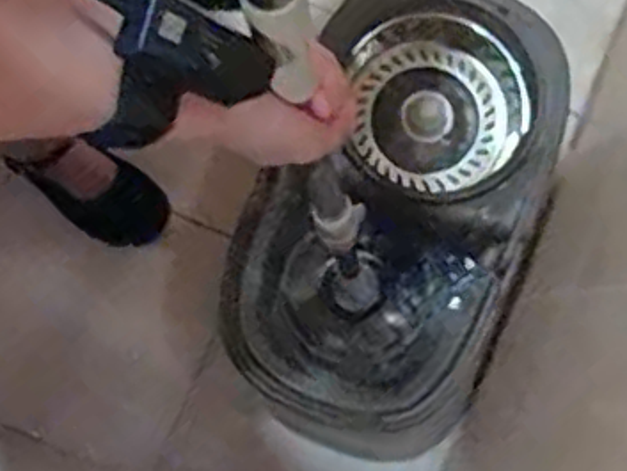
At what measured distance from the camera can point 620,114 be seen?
1.215m

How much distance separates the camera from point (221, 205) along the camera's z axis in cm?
118.1

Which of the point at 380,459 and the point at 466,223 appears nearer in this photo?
the point at 466,223

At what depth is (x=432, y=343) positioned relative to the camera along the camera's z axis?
1.108m

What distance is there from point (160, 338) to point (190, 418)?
0.331 feet

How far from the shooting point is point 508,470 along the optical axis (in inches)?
45.23

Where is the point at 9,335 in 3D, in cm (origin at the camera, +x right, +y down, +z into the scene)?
(-35.7, 11.6, 120.4)

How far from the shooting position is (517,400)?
1165 millimetres

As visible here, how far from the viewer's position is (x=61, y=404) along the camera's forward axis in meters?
1.202

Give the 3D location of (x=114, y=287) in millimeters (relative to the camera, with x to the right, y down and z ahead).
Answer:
(-236, 61, 1212)

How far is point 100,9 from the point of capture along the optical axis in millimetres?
430

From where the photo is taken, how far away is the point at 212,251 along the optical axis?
3.942 feet

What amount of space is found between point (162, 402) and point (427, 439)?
12.40 inches

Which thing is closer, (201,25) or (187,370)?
(201,25)

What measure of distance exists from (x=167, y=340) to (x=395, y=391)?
0.286m

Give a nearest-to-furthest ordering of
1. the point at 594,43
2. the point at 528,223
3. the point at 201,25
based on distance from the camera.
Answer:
1. the point at 201,25
2. the point at 528,223
3. the point at 594,43

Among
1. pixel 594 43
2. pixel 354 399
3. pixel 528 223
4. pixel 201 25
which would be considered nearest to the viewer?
pixel 201 25

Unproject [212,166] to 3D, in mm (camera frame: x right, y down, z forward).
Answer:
(-117, -80, 1170)

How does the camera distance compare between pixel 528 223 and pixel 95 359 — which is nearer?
pixel 528 223

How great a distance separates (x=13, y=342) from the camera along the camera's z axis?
3.950 feet

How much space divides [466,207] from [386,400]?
237 mm

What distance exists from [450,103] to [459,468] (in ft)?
1.373

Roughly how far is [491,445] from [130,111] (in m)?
0.820
